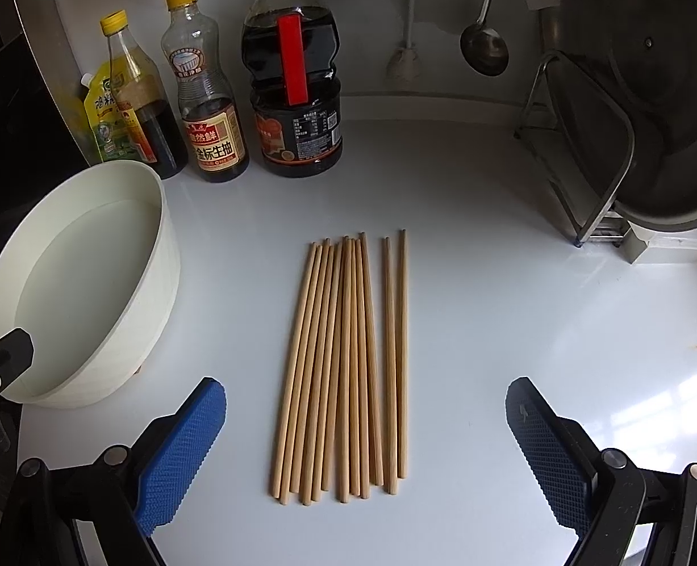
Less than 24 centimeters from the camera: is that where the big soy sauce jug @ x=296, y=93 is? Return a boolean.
false
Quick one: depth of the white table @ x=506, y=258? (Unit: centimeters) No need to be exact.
34
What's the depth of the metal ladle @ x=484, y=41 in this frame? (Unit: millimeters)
319
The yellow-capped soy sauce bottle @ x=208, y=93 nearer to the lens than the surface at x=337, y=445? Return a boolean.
false
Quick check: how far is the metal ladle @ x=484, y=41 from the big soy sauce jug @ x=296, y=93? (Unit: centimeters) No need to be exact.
23
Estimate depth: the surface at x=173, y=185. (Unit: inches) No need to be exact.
17
